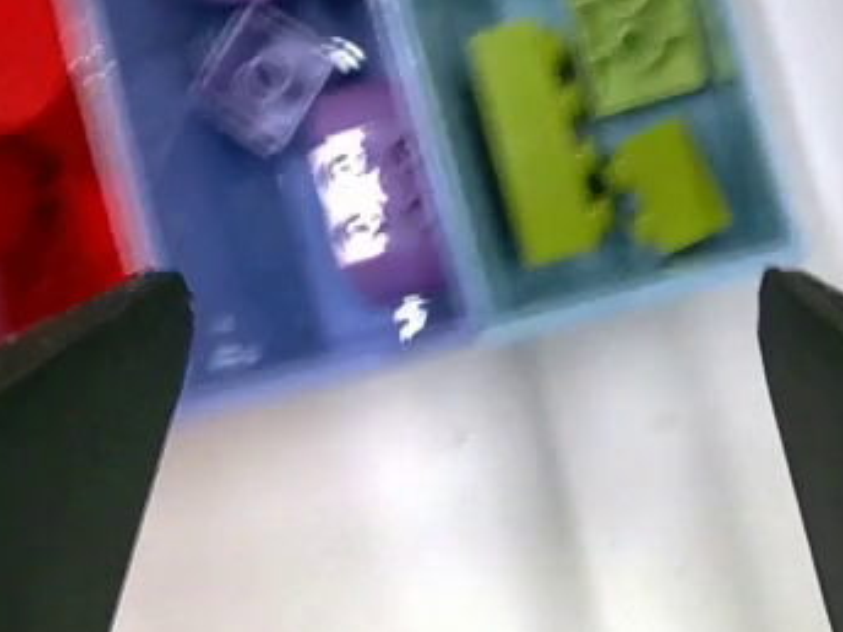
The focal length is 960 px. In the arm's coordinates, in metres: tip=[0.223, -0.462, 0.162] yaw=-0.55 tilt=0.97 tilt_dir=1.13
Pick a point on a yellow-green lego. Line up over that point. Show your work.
Yellow-green lego: at (559, 221)
Spot straight below the gripper: (547, 278)
Offset right in the image: about 0.003 m
Offset up in the image: about 0.015 m
Image right, in the arm's axes = (cos(yaw), sin(yaw)) = (cos(-0.55), sin(-0.55)) = (0.853, -0.523)
Image up, in the arm's axes = (-sin(yaw), cos(yaw)) = (0.523, 0.853)
Move = offset right * image right + offset up * image up = 0.003 * (0.853, -0.523) + 0.015 * (0.523, 0.853) = (0.010, 0.011) m
New position = tip + move = (0.223, -0.462) + (0.010, 0.011) = (0.233, -0.451) m
Length of the move = sqrt(0.010^2 + 0.011^2) = 0.015 m
Lined up before moving (within 0.02 m)? 0.015 < 0.02, so yes
